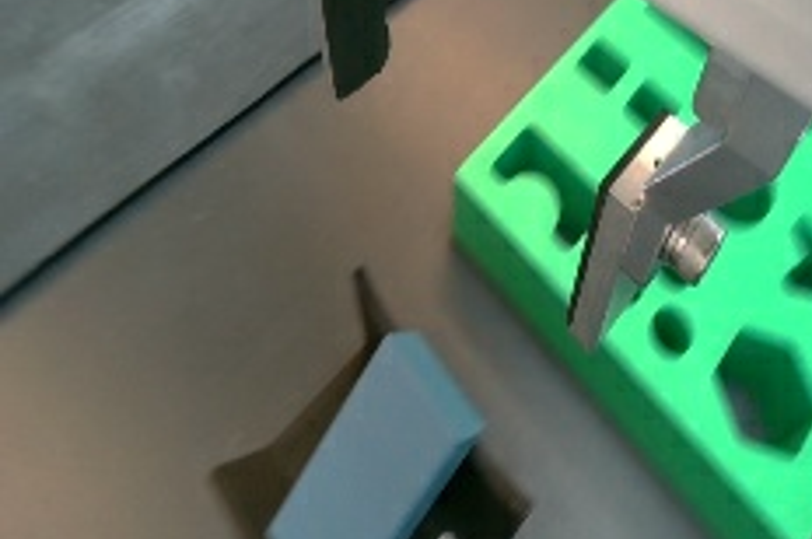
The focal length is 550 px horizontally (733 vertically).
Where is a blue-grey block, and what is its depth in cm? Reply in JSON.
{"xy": [404, 432], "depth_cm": 23.7}
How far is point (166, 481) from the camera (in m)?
0.307
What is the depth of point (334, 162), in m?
0.386
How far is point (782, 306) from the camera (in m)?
0.298
